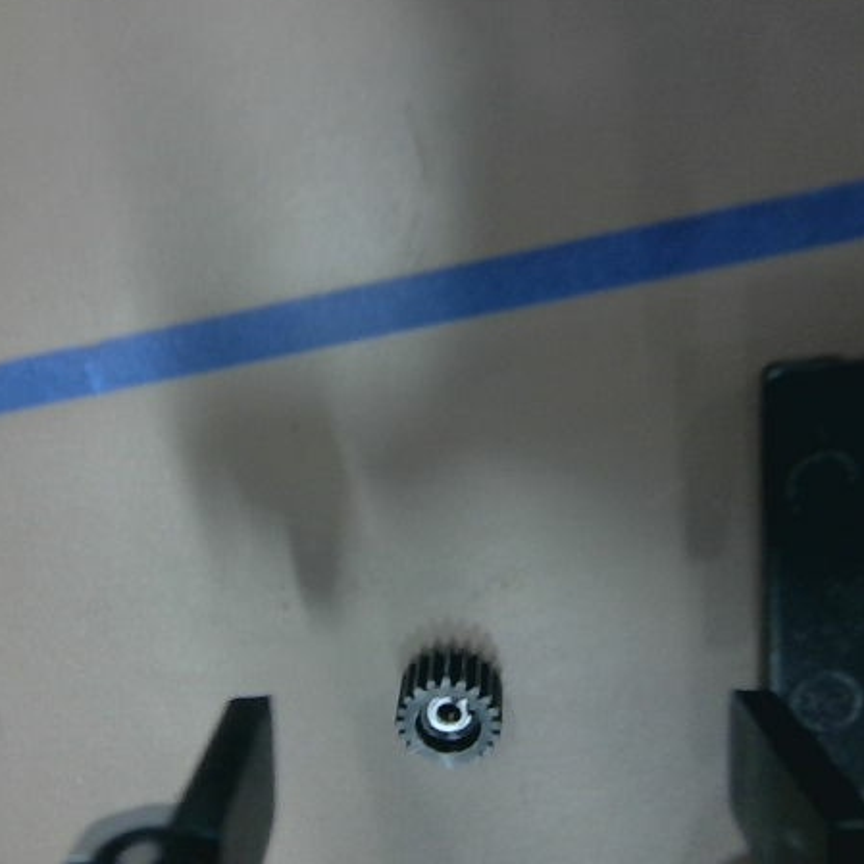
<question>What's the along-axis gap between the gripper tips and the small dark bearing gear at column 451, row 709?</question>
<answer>2 cm</answer>
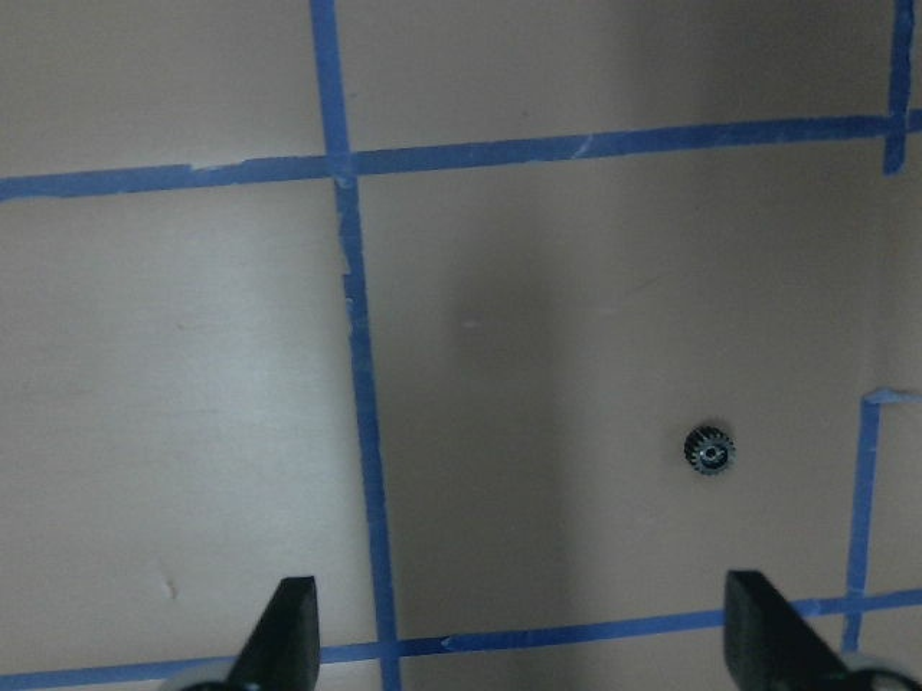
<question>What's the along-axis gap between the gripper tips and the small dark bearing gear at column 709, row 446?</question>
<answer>16 cm</answer>
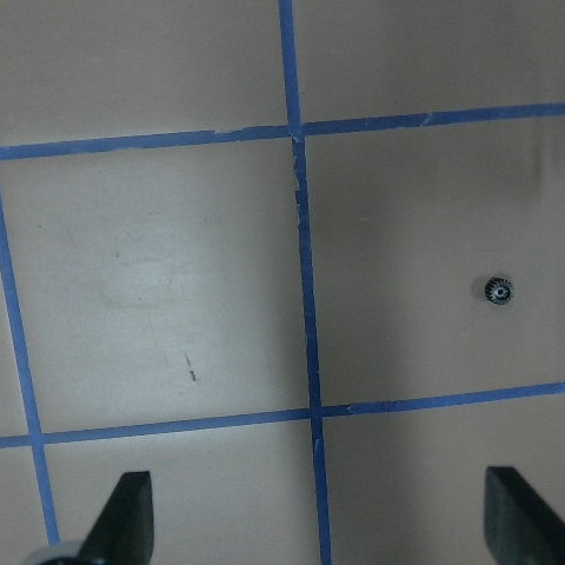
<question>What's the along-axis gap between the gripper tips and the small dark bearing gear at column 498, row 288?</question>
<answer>30 cm</answer>
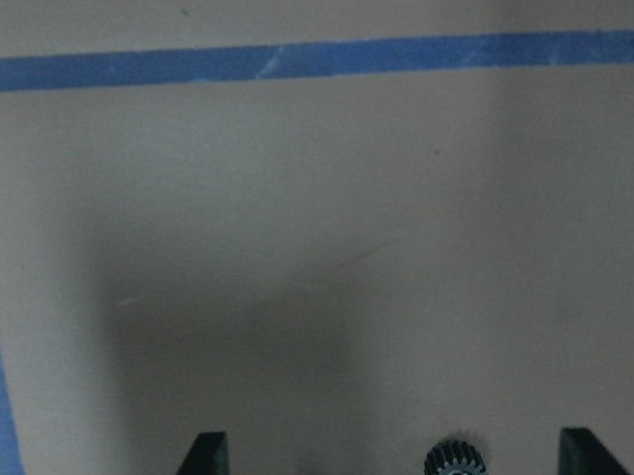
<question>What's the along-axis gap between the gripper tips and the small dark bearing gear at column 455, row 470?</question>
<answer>3 cm</answer>
